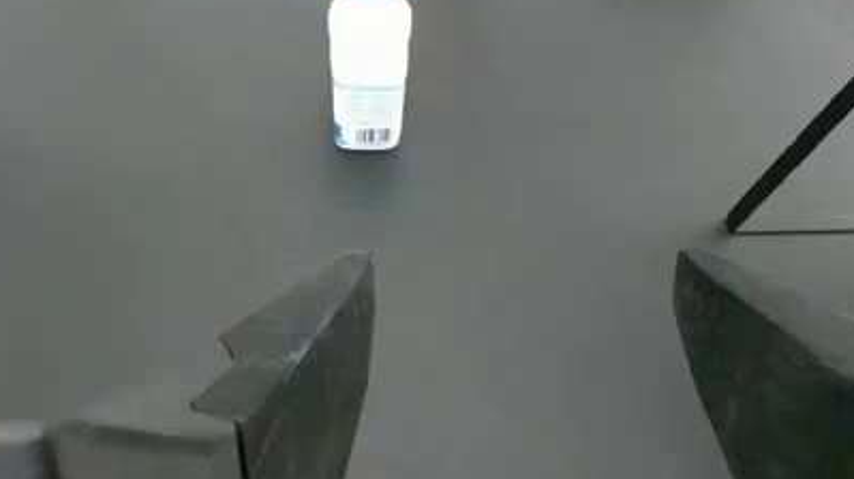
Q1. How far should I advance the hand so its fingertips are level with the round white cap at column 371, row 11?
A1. About 24.3 centimetres.

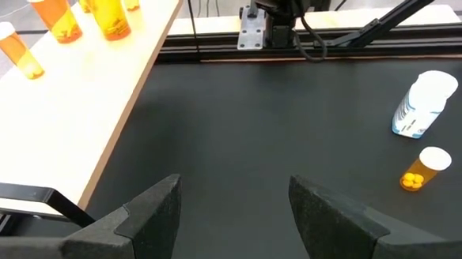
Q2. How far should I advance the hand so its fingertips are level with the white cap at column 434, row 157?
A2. About 15.9 centimetres.

